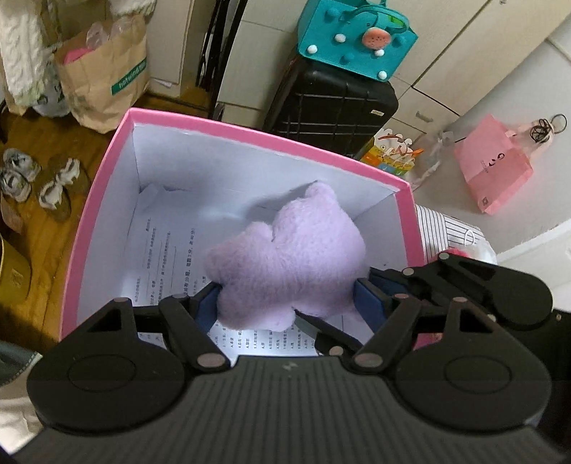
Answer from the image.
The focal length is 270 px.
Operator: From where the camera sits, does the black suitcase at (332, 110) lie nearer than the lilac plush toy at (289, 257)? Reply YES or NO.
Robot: NO
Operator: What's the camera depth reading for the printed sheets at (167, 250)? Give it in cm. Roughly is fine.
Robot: 21
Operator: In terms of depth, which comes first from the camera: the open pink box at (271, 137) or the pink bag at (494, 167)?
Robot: open pink box
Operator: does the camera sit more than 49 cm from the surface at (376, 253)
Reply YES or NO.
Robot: NO
